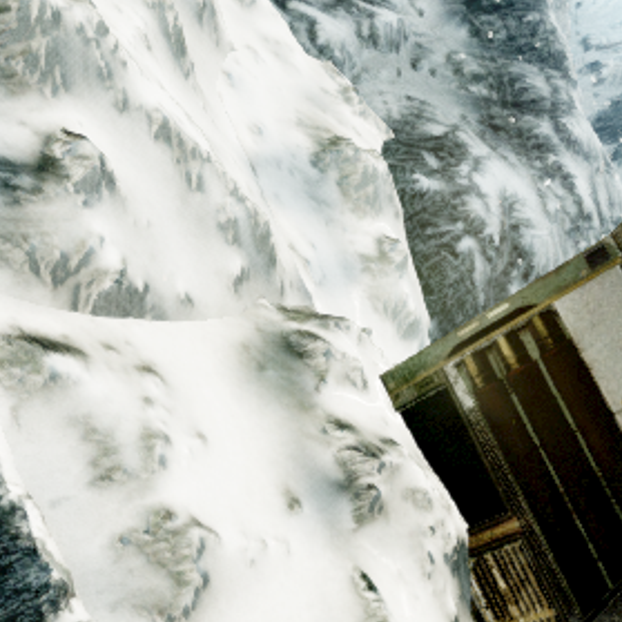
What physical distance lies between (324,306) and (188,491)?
379 centimetres

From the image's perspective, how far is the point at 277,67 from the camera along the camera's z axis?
33.4 feet

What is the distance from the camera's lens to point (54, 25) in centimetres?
527

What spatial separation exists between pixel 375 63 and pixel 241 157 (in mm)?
5264

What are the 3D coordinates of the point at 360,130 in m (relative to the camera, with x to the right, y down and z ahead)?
(0.73, -2.63, 10.90)

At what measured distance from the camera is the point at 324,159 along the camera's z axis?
9252 mm

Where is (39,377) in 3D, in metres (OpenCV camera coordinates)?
(-1.54, 0.39, 4.04)

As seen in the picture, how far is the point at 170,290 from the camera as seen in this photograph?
562 cm

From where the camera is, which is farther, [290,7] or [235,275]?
[290,7]

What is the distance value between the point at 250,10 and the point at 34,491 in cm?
846

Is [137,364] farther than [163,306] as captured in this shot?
No

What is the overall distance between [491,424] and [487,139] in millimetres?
7636

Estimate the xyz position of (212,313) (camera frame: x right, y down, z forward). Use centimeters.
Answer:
(-83, 4, 607)

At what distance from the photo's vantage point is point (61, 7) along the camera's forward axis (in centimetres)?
540

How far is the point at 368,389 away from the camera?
6.60 meters

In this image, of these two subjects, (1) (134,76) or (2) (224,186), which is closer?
(1) (134,76)

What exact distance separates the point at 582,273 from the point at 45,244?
162 inches

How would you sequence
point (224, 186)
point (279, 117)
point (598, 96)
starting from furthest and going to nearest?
point (598, 96) → point (279, 117) → point (224, 186)

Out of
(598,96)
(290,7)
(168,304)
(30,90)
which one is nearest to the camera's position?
(30,90)

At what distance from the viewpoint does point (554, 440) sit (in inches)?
238

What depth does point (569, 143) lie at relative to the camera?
1356 centimetres

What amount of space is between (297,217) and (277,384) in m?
3.01

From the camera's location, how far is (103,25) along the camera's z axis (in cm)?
575
